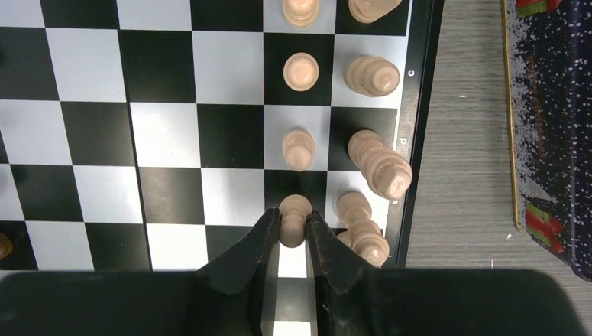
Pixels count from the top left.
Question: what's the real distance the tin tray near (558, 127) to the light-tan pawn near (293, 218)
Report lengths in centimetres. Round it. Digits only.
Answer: 12

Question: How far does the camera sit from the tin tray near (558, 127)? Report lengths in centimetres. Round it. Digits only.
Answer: 14

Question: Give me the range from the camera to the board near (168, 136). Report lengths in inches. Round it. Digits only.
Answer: 6

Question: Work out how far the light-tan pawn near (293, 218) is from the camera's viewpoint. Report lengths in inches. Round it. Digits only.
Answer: 6

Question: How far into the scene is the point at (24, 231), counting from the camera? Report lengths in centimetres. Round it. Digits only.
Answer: 18

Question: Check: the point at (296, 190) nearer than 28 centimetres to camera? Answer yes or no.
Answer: Yes

